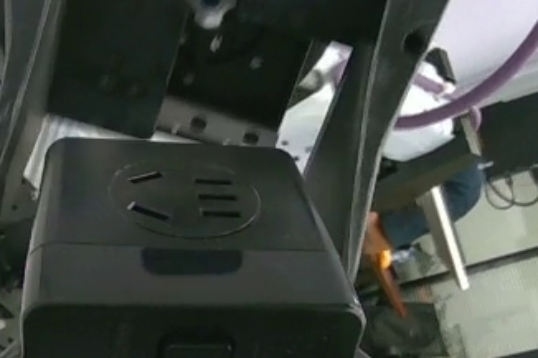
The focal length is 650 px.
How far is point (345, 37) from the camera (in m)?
0.21
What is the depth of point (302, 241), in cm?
11.9
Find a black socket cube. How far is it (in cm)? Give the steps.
Pixel: (192, 320)
Opposite edges: (23, 324), (362, 324)
Span in the image = 362 - 23 = 339 px
Actual span ≈ 5.6 cm
Distance from the camera = focal length × actual span / span in the image = 650 × 5.6 / 339 = 10.7 cm
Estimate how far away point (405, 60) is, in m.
0.19
